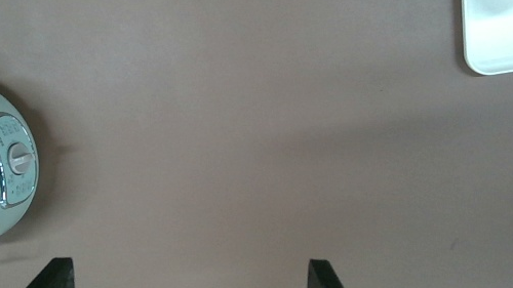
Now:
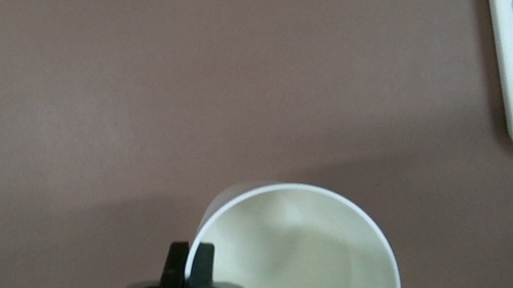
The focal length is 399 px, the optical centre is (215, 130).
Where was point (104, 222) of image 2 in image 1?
[212, 114]
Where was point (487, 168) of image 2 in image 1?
[449, 80]
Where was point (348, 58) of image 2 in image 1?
[366, 10]
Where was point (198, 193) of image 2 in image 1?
[270, 96]
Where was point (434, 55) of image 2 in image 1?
[422, 8]
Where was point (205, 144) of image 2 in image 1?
[275, 65]
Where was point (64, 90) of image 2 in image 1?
[186, 33]
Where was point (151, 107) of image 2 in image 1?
[241, 43]
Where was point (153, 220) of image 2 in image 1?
[242, 113]
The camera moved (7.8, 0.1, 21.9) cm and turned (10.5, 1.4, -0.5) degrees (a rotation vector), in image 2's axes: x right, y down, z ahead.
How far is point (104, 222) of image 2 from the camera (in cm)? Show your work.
In image 1: (212, 114)
Lens distortion: small
Corrected for the turn = (212, 114) rotated by (-10.5, -1.4, 0.5) degrees = (202, 187)
Parallax in x = 202 - 104 = 98 px
Pixels from centre = 202 - 215 = -13 px
Depth = (focal length · move right - pixels from centre · move ahead) / parallax = (399 · 7.8 - (-13) · 21.9) / 98 = (3112.2 - (-284.7)) / 98 = 3396.9 / 98 = 34.7 cm
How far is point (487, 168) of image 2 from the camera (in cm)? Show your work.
In image 1: (449, 80)
Lens distortion: small
Corrected for the turn = (449, 80) rotated by (-10.5, -1.4, 0.5) degrees = (435, 156)
Parallax in x = 435 - 487 = -52 px
Pixels from centre = 435 - 215 = 220 px
Depth = (focal length · move right - pixels from centre · move ahead) / parallax = (399 · 7.8 - 220 · 21.9) / (-52) = (3112.2 - 4818) / (-52) = -1705.8 / (-52) = 32.8 cm
